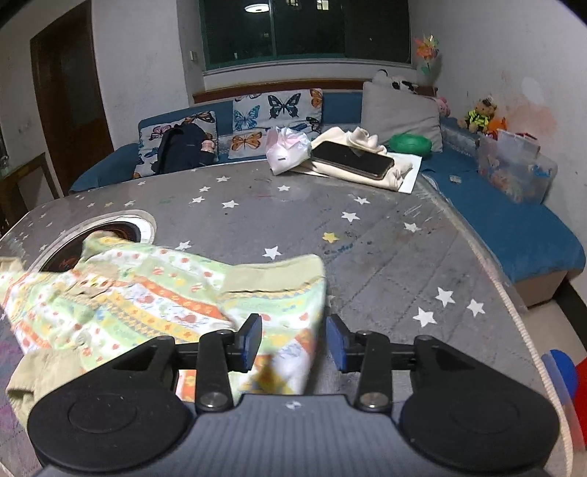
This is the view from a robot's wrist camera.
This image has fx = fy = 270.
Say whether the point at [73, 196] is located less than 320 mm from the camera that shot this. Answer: Nope.
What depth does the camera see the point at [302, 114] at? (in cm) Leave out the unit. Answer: 165.0
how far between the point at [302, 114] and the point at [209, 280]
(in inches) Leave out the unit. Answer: 66.4
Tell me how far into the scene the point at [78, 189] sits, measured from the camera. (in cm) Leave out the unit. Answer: 121.1
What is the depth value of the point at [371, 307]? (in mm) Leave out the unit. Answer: 248
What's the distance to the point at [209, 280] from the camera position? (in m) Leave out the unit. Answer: 0.265
